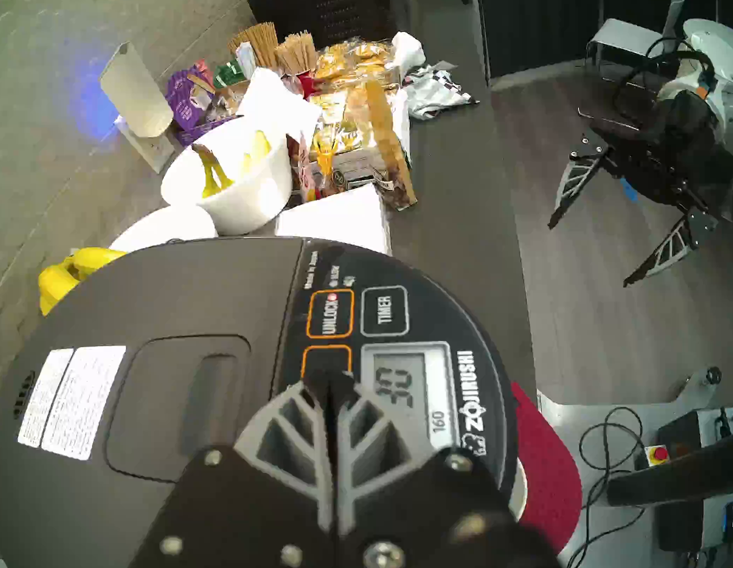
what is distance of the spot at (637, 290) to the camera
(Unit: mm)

I'd say 1304 mm.

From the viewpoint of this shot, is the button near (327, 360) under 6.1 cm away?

No

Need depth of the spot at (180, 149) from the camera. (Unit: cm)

Estimated at 62.4 cm.

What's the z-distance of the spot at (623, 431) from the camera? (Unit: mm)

It's about 987 mm away.

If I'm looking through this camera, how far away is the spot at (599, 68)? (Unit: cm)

I'd say 211.5 cm.

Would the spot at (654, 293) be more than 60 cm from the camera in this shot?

Yes

